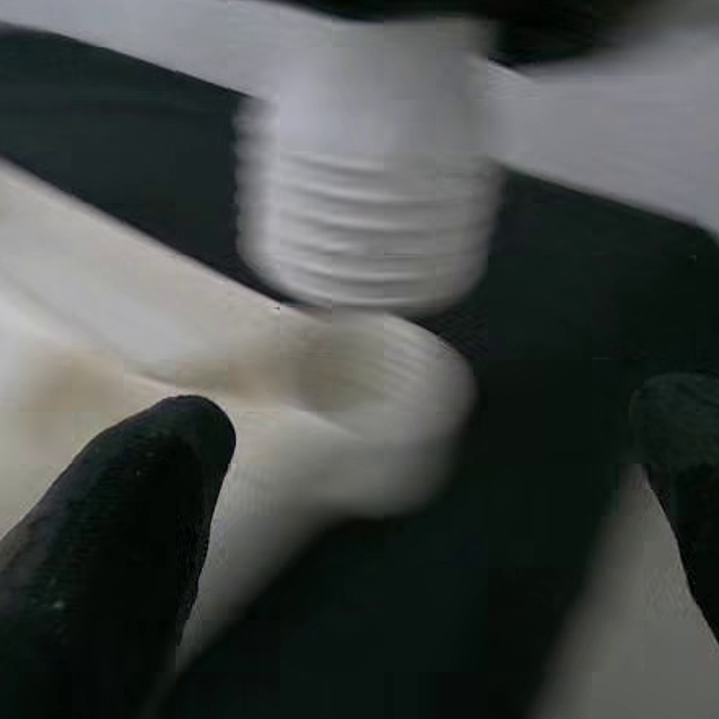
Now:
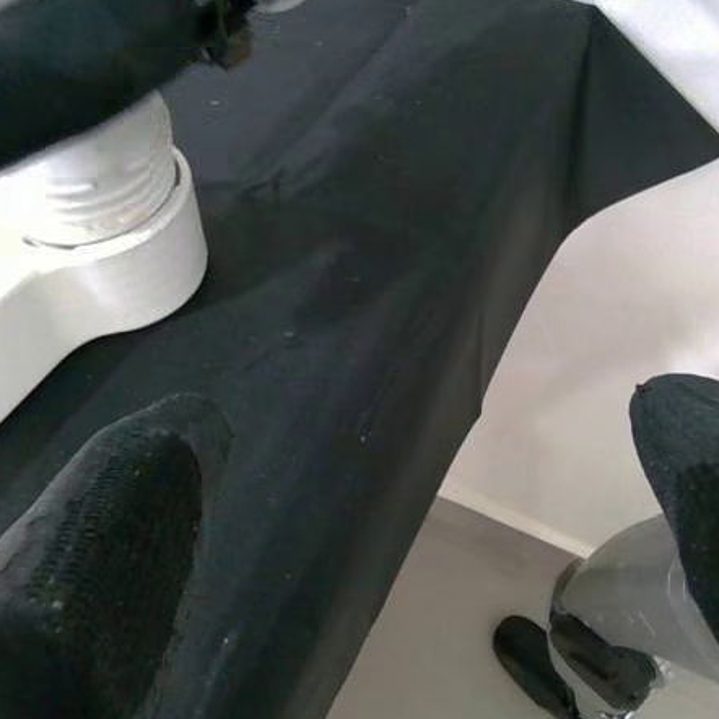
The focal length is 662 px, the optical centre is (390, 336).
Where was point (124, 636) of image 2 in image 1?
on the gripper
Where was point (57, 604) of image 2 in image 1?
on the gripper
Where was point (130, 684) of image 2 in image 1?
on the gripper
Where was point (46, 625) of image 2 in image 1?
on the gripper
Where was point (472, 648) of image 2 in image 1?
out of view
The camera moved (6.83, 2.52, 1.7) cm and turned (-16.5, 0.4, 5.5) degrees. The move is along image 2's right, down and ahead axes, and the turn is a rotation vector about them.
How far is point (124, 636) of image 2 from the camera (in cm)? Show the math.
Match in image 1: it moves with the camera, so can't triangulate
Depth by eye: about 6.6 cm
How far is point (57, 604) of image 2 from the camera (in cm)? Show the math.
Match in image 1: it moves with the camera, so can't triangulate
Depth by eye: about 6.0 cm
